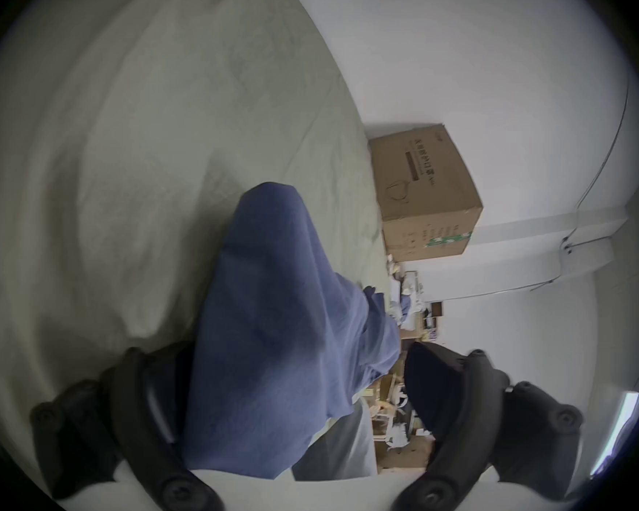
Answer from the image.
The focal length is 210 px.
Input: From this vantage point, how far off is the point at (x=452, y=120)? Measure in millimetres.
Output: 884
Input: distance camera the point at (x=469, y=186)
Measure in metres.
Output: 0.754
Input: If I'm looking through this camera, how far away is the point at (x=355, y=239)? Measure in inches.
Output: 15.0
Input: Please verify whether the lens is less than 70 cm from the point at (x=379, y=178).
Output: No.
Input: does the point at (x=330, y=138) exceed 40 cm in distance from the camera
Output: No.
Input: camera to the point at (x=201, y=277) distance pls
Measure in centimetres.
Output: 9.0
